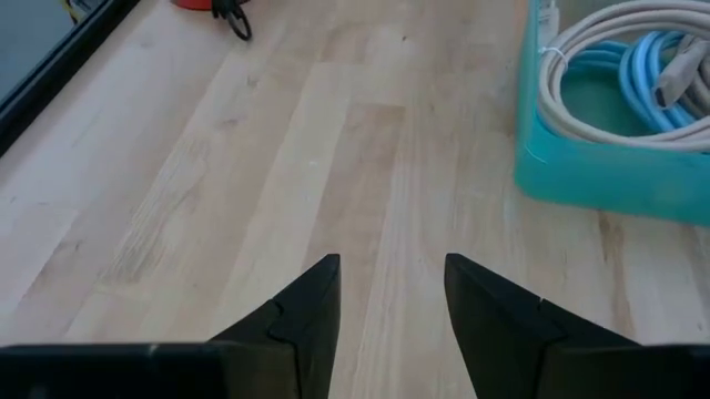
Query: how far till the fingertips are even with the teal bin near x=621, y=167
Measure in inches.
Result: 4.1 in.
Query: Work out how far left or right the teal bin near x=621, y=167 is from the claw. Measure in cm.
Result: Right: 14.1 cm.
